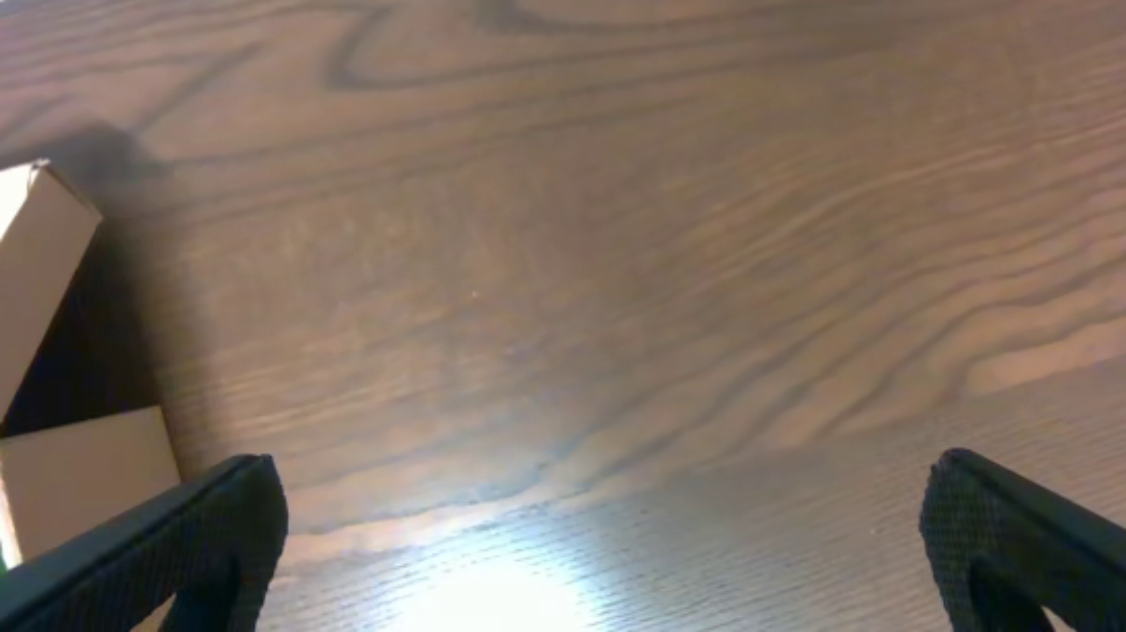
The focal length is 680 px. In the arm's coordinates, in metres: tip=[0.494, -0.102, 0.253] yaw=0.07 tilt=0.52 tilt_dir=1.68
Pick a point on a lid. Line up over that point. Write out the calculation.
Lid: pixel (17, 218)
Going straight down, the gripper lands at: (612, 369)
Gap right in the image ≈ -0.274 m
Gap up in the image ≈ 0.070 m
Image right, in the arm's axes = (cos(yaw), sin(yaw)) = (cos(0.07), sin(0.07)) = (0.998, 0.070)
Image up, in the arm's axes = (-sin(yaw), cos(yaw)) = (-0.070, 0.998)
Move = gap right × image right + gap up × image up = -0.274 × (0.998, 0.070) + 0.070 × (-0.070, 0.998) = (-0.278, 0.051) m
New position = tip + move = (0.494, -0.102) + (-0.278, 0.051) = (0.216, -0.051) m
Distance to move = √((-0.278)² + 0.051²) = 0.283 m
Lined up before moving (within 0.02 m)? 0.283 ≥ 0.02, so no
